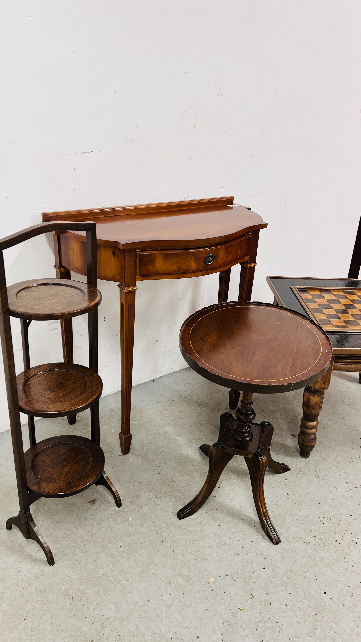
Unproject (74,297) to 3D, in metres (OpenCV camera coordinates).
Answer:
(-0.35, -0.08, 1.51)

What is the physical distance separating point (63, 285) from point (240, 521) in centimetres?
114

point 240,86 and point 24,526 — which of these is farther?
point 240,86

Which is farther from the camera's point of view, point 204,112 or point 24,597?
point 204,112

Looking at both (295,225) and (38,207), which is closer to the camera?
(38,207)

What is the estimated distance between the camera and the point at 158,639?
1367mm

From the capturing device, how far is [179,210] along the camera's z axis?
7.70ft

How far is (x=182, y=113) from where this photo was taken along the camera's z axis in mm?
2250

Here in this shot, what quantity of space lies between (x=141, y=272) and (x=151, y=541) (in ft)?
3.33

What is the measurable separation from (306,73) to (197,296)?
4.85ft

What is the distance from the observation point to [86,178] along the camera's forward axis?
202 cm

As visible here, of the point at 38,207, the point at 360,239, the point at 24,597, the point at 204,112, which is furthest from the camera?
the point at 360,239

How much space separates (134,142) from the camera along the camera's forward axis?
6.95 feet

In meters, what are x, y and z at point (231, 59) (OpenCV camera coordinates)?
(0.27, -1.36, 2.35)

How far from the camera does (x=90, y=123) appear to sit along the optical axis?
6.37 feet

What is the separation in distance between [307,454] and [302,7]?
2414mm

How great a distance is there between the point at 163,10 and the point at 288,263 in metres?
1.73

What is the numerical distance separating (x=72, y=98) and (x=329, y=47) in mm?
1765

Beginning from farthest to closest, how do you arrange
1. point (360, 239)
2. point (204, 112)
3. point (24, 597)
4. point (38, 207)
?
point (360, 239)
point (204, 112)
point (38, 207)
point (24, 597)

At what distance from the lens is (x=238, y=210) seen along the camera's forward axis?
2.38m

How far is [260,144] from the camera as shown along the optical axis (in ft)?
8.73

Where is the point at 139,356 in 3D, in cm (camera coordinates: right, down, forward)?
(-23, 20, 259)

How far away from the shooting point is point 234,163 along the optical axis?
2.57 m
